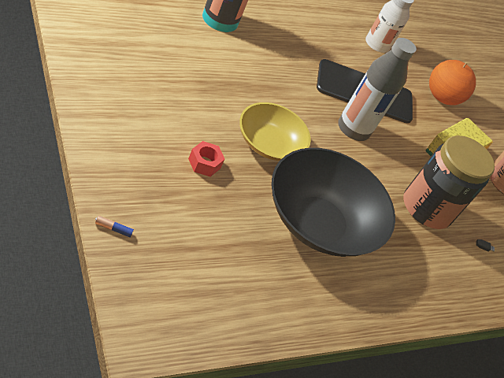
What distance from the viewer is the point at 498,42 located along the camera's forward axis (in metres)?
1.427

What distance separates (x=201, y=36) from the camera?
3.768 ft

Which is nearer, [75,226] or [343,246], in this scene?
[75,226]

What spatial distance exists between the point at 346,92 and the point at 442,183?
9.82 inches

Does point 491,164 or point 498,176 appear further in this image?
point 498,176

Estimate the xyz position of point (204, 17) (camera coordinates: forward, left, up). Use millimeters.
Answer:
(1173, 74, 266)

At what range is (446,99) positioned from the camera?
1.214 metres

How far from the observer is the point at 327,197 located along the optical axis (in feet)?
3.335

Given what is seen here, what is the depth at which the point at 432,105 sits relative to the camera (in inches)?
48.50

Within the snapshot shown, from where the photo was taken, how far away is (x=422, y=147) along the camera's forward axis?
115.6cm

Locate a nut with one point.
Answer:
[209,153]

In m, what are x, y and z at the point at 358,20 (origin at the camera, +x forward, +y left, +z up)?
(1.316, -0.186, 0.293)

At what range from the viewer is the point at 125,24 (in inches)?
43.68

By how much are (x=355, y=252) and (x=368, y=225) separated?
0.062 meters

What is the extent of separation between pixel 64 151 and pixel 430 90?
63.4cm

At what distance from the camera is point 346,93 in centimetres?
116.5

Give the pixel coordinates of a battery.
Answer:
(114, 226)

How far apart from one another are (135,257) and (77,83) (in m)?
0.278
